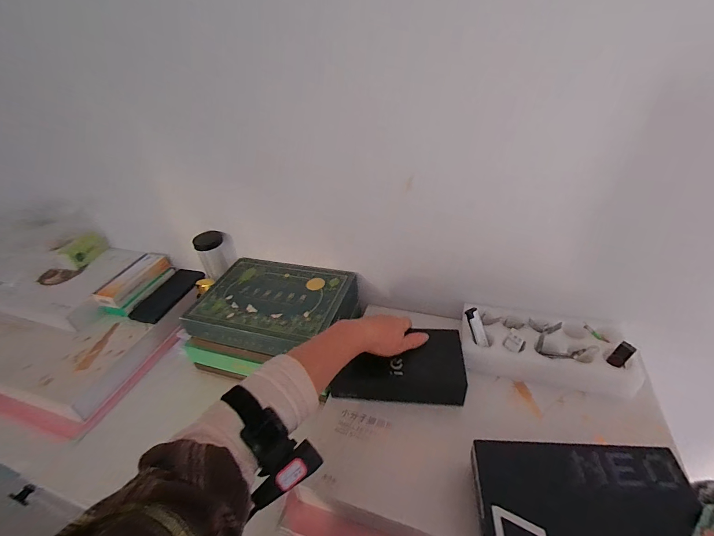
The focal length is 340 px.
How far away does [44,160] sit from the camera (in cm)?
55.8

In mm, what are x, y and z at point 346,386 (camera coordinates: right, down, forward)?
(-14, 166, 469)

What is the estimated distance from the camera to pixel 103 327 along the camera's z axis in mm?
627

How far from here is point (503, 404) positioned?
1.479ft

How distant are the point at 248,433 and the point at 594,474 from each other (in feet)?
1.078

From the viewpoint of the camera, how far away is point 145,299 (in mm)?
671

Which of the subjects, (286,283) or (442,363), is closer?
(442,363)

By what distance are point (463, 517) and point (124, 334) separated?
61.6cm

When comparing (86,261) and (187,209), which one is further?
(187,209)

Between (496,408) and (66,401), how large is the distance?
0.640 metres

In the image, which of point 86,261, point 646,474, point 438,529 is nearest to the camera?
point 646,474

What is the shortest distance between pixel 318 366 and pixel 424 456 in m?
0.185

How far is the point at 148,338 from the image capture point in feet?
1.995

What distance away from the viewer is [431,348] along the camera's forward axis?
0.471 metres

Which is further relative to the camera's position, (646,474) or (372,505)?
(372,505)

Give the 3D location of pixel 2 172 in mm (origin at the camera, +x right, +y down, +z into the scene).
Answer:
(-514, -138, 486)

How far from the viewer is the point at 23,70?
0.454 m

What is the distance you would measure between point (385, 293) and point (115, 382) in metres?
0.477

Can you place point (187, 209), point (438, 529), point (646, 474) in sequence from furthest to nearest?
point (187, 209) → point (438, 529) → point (646, 474)

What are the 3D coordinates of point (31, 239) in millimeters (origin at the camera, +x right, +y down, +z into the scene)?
(-645, -57, 665)

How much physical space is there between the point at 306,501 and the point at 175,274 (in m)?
0.535

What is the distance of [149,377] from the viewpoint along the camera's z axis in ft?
1.990

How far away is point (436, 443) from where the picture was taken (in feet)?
1.397
